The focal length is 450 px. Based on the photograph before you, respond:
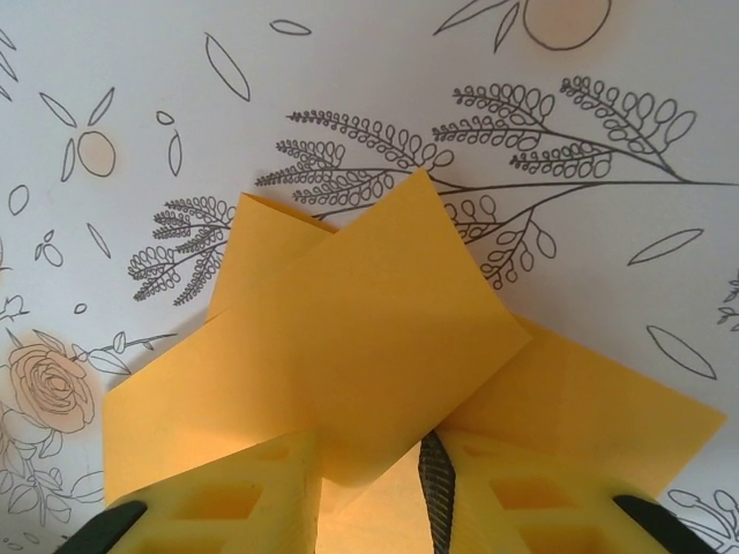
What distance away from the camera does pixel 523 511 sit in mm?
59

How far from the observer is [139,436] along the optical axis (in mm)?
110

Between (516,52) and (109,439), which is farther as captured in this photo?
(109,439)

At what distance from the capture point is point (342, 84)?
0.076 meters

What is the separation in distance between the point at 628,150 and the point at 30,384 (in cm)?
14.7

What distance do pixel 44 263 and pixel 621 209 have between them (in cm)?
12.1

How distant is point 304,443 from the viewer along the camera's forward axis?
8.1 centimetres

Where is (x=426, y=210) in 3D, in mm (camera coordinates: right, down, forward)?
(9, -11, 77)

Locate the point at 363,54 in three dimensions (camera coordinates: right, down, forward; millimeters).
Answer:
(-2, -36, 73)

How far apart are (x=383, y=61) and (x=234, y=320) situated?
0.056 meters

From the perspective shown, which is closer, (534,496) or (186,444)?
(534,496)

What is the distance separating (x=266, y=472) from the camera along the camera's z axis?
7.1 centimetres

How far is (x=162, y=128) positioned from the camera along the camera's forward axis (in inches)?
3.40

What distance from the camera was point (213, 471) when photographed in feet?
0.234

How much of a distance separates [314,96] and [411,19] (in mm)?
20

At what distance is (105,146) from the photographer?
0.090m
